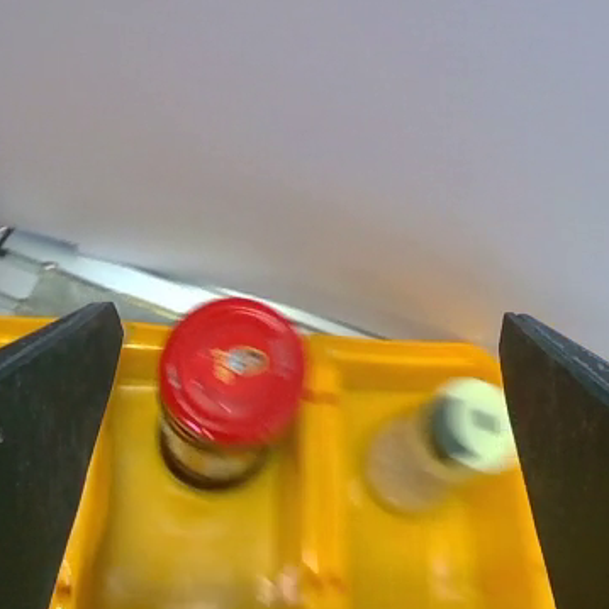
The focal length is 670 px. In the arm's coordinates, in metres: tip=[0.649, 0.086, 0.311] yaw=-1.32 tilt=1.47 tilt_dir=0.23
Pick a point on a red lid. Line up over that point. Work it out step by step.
Red lid: at (229, 368)
Going straight down, the gripper lands at: (190, 537)
Error right in the picture ≈ -0.003 m
Error up in the picture ≈ 0.045 m
Picture right, in the arm's axes = (cos(yaw), sin(yaw)) = (cos(-1.32), sin(-1.32)) = (0.248, -0.969)
Picture up, in the arm's axes = (-sin(yaw), cos(yaw)) = (0.969, 0.248)
Move = error right × picture right + error up × picture up = -0.003 × (0.248, -0.969) + 0.045 × (0.969, 0.248) = (0.043, 0.014) m
New position = tip + move = (0.649, 0.086) + (0.043, 0.014) = (0.692, 0.100) m
Length of the move = √(0.043² + 0.014²) = 0.045 m
Lined up before the move (within 0.02 m)? 0.045 ≥ 0.02, so no
